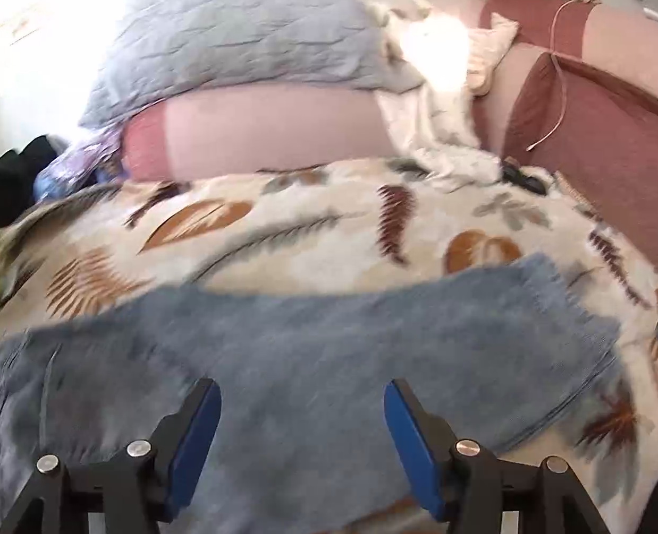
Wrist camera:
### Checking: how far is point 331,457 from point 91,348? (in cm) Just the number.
21.2

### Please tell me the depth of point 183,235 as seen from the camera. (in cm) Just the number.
40.8

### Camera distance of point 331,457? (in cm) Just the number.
18.2

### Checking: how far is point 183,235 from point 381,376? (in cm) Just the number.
31.9

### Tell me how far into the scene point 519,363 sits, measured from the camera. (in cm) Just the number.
24.4

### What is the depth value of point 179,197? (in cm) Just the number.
50.2

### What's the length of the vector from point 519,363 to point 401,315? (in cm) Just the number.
11.9

